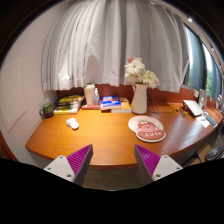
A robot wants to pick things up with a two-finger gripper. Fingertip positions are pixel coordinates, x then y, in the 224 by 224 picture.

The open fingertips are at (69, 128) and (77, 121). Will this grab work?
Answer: Yes

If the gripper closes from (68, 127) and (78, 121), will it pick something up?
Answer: Yes

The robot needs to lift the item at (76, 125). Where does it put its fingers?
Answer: [[69, 127], [78, 121]]

